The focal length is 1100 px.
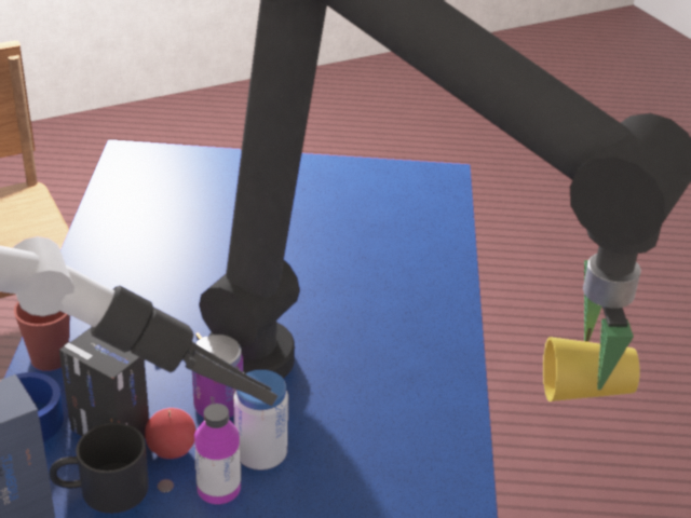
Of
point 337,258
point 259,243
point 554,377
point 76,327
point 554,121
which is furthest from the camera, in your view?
point 337,258

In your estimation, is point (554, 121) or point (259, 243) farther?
point (259, 243)

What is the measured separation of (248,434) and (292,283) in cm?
24.3

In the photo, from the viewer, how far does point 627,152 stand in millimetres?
1085

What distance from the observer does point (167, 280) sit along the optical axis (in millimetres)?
1780

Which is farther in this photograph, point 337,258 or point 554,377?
point 337,258

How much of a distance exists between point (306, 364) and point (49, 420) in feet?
1.25

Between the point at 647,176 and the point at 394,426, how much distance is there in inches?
23.97

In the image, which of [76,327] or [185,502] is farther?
[76,327]

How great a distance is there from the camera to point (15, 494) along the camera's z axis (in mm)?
1323

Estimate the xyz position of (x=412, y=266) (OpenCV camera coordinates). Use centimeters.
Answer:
(11.3, 1.2, 184.2)

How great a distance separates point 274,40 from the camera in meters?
1.25

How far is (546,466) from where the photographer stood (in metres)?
2.74

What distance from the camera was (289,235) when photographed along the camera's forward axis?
189.5 centimetres

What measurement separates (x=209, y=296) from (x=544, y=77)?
0.60 metres

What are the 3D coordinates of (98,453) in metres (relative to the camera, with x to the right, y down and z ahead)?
(-0.322, 0.254, 1.433)

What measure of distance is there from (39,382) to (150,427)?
19.1cm

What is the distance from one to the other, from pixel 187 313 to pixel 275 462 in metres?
0.35

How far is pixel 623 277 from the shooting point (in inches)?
46.94

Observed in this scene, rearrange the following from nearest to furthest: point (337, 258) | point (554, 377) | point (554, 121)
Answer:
point (554, 121) → point (554, 377) → point (337, 258)

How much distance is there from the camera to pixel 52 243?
1091 millimetres

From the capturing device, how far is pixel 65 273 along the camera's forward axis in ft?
3.47

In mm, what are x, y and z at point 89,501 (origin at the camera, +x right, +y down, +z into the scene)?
(-325, 307, 1394)
